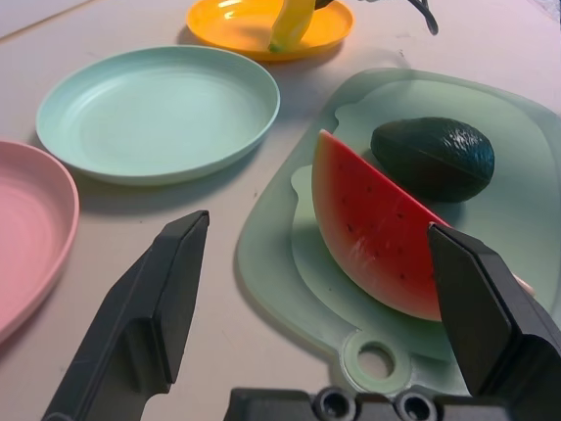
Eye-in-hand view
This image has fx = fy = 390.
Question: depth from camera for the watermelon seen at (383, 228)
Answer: 19.4 cm

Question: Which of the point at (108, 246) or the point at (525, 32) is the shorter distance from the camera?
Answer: the point at (108, 246)

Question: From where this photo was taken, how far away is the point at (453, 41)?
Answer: 46.3 cm

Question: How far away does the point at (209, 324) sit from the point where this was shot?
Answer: 20.5 cm

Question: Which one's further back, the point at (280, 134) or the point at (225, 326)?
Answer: the point at (280, 134)

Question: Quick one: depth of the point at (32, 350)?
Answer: 19.6 cm

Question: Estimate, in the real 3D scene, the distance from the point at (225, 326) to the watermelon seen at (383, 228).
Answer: 9.7 cm

